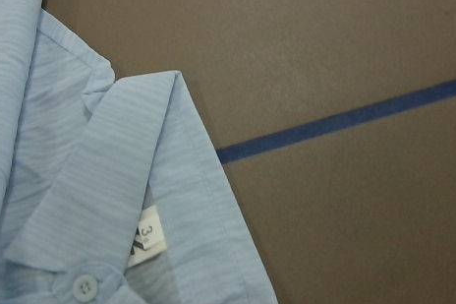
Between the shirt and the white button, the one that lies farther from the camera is the shirt.
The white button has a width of 0.5 in.
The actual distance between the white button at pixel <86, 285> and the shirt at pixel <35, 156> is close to 3.5 in.
